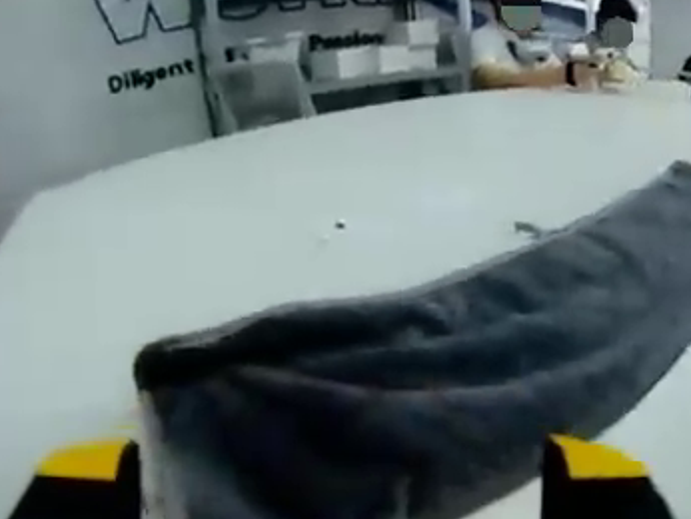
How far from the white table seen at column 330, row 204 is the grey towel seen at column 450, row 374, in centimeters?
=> about 30.7 cm
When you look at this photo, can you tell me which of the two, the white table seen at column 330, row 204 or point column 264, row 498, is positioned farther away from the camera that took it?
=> the white table seen at column 330, row 204
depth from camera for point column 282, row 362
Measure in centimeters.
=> about 23.7 cm
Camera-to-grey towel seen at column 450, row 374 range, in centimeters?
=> about 21.9 cm
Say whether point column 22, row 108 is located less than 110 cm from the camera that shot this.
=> no
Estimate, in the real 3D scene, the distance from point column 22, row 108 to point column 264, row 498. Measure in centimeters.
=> about 246.9 cm
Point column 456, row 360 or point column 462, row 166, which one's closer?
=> point column 456, row 360
